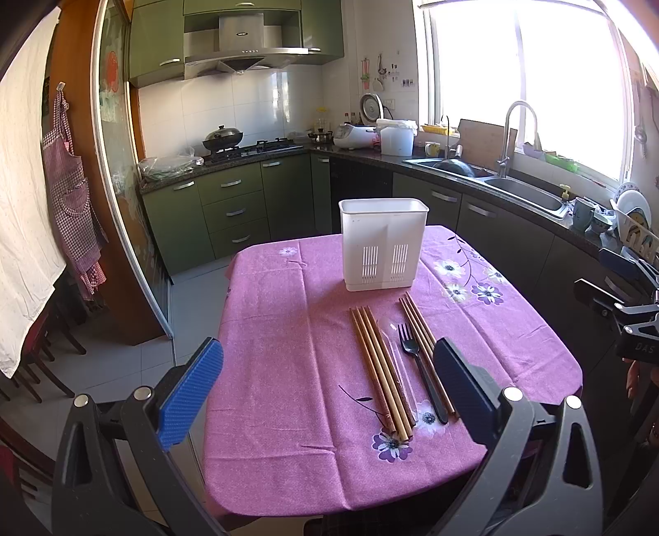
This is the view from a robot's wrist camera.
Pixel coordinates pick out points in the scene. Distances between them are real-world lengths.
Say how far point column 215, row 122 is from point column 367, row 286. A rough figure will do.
2.1 m.
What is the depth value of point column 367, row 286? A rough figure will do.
0.5 m.
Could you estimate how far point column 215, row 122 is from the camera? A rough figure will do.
1.7 m.
